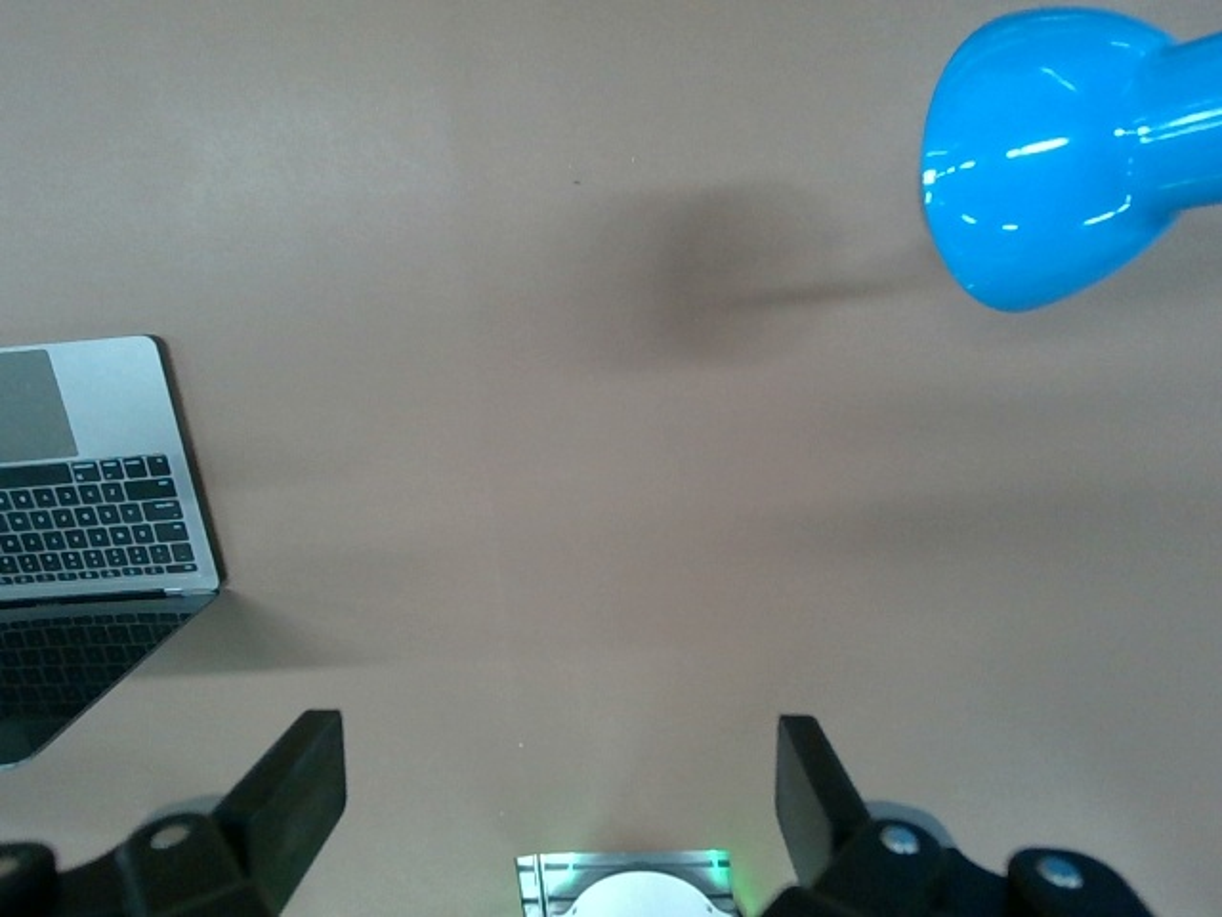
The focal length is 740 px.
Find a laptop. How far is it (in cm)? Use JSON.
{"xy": [107, 554], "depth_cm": 60.0}
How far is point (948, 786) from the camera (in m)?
0.64
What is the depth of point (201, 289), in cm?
54.2
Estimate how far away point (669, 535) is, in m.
0.58
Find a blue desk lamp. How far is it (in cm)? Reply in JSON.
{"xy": [1075, 123], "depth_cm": 25.9}
